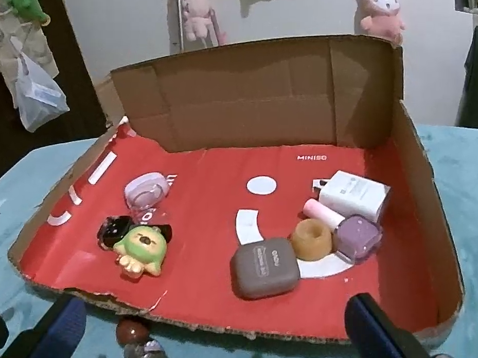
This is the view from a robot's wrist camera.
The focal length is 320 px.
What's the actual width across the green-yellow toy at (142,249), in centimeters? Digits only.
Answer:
4.3
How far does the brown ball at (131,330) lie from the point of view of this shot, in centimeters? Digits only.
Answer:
21.9
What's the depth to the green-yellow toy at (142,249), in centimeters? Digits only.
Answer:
26.5
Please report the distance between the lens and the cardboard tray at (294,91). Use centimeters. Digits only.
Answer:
34.1
